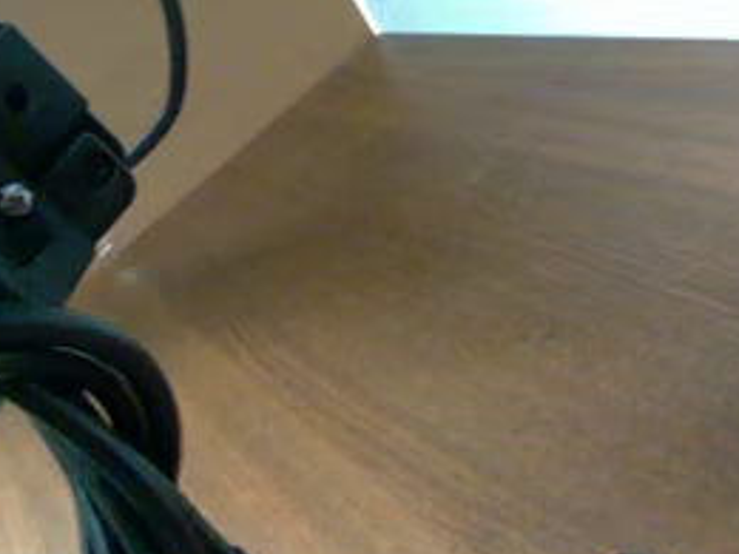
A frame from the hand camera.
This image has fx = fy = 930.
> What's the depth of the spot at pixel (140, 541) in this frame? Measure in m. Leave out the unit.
0.147
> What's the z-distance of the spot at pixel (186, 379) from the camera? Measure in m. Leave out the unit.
0.754
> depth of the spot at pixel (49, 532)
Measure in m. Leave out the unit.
0.676
